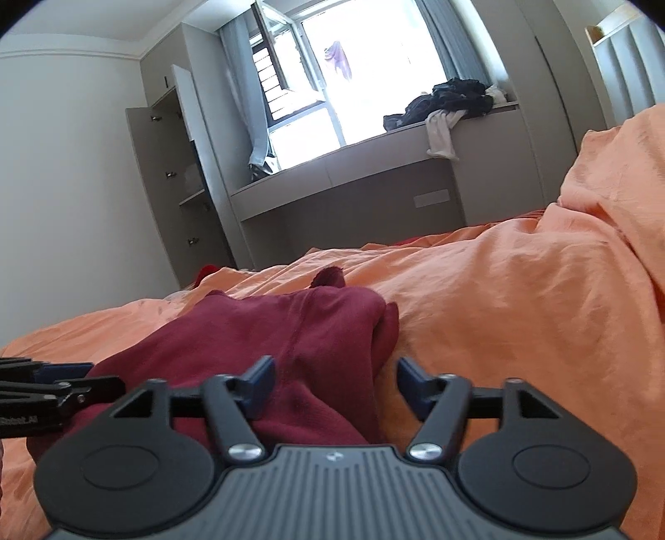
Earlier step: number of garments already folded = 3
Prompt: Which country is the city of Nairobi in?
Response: Nairobi is in Kenya.

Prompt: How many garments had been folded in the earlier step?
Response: 3 garments had been folded.

Prompt: Can you tell me whether the surface at <249, 109> or the surface at <439, 452> is closer to the camera?
Response: The surface at <439, 452>

Prompt: Is the surface at <444, 227> at less than 300 centimetres from the camera? Yes or no?
Response: Yes

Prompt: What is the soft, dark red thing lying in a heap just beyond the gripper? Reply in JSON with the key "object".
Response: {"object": "garment"}

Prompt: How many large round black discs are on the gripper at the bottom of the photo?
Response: Two discs

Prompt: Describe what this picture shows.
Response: A black and grey gripper faces a crumpled piece of clothing on a bed in a bright bedroom with a window and a cupboard with its door open.

Prompt: Is the open shelf cabinet at <183, 182> or the hanging white cloth at <442, 133> the nearer one?
Response: The hanging white cloth

